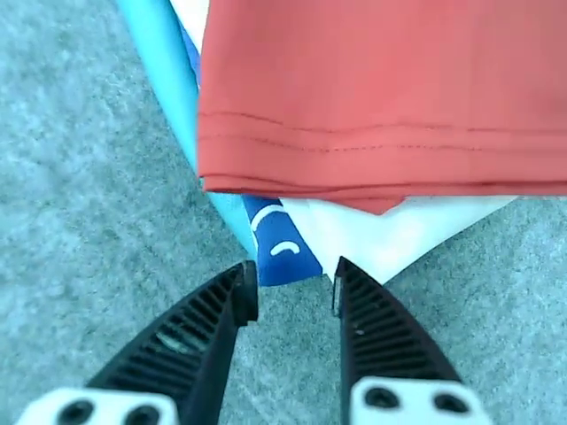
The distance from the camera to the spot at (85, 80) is 7 in.
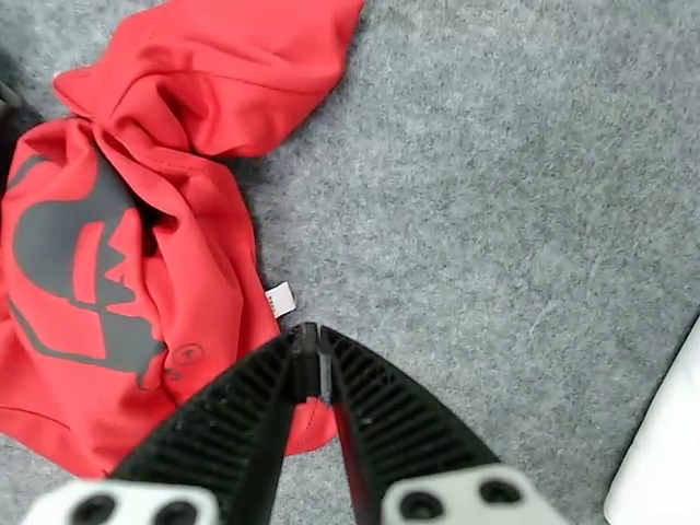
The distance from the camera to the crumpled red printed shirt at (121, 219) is 7 in.
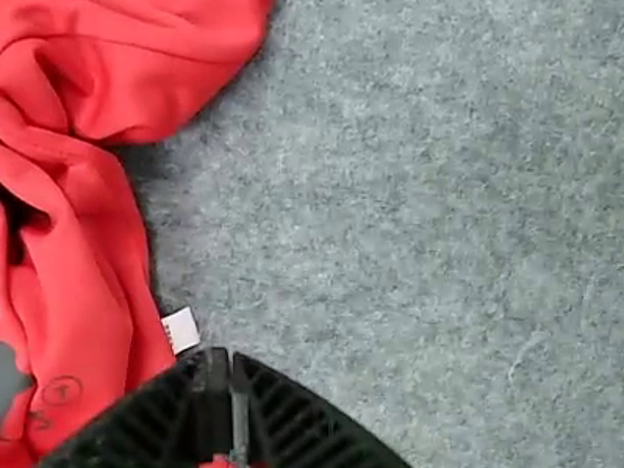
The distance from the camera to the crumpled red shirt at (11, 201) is 8 in.
